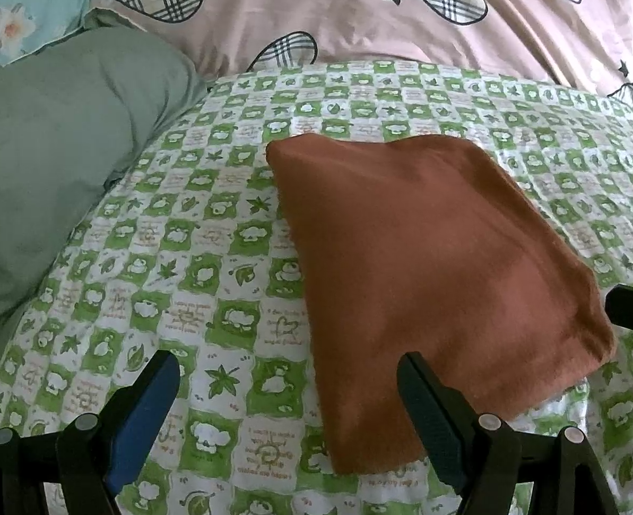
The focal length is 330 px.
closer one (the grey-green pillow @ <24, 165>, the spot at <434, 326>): the spot at <434, 326>
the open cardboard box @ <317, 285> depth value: not in frame
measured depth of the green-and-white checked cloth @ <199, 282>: 0.277 m
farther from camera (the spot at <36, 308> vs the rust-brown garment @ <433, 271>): the spot at <36, 308>
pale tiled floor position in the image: pale tiled floor not visible
